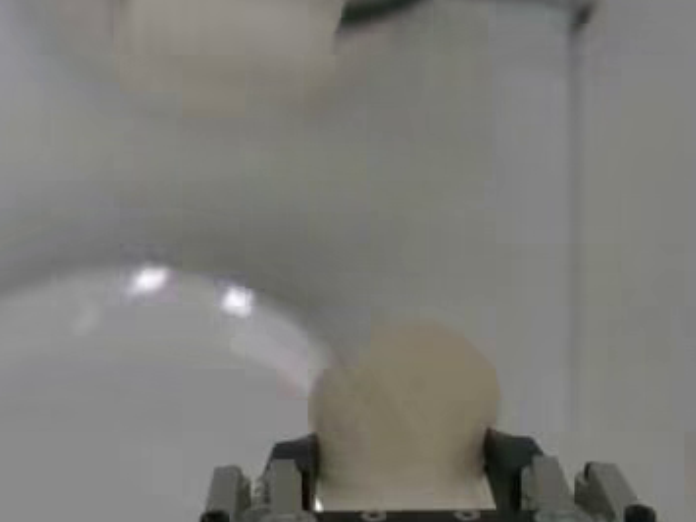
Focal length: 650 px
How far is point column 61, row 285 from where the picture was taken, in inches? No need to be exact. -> 15
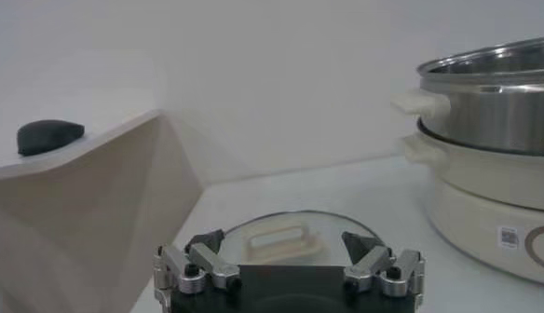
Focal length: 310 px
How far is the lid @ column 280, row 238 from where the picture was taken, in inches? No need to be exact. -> 16
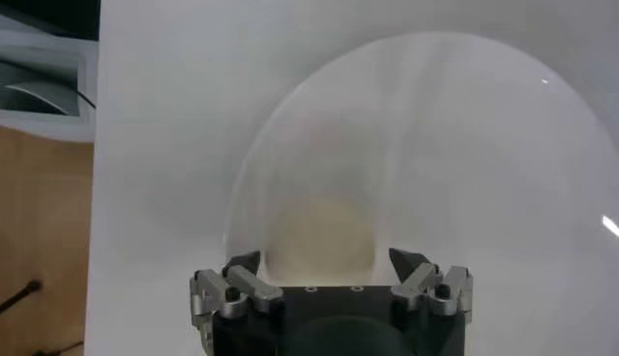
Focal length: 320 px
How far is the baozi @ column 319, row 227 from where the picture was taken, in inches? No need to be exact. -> 10
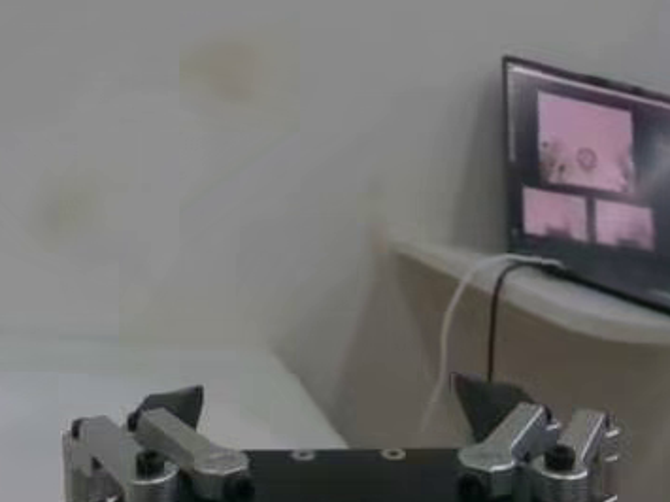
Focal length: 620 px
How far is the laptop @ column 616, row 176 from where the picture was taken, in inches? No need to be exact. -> 32
